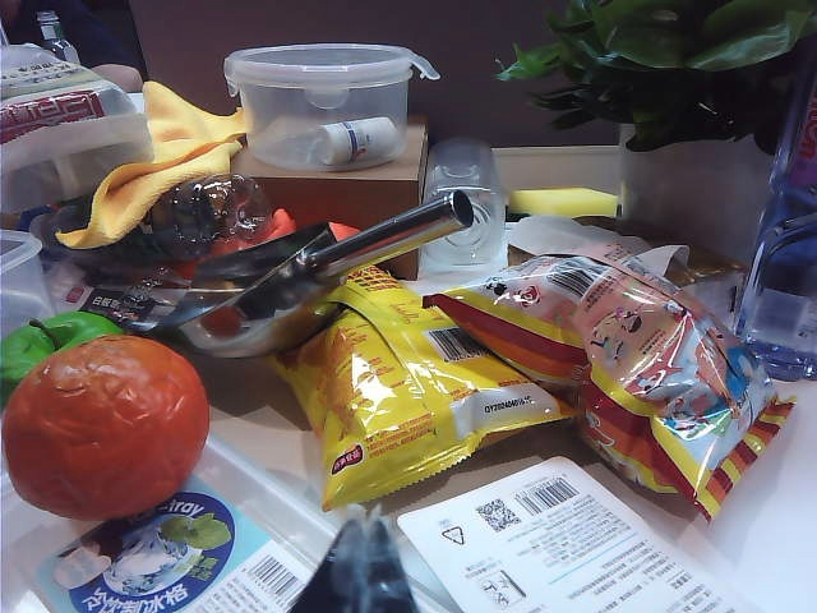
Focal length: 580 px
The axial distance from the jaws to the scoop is 19.9 cm.
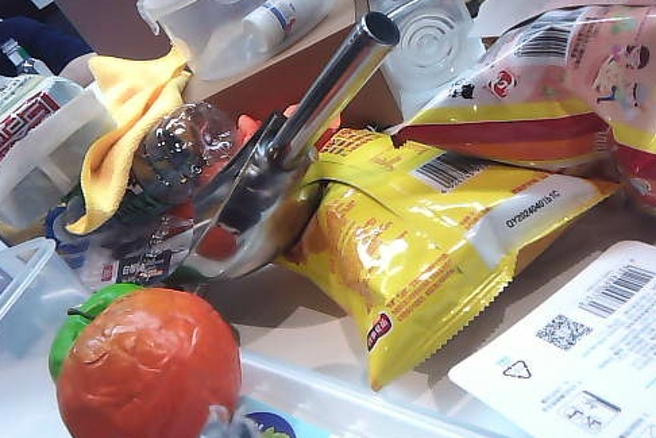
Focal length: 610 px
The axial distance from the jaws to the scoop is 20.6 cm.
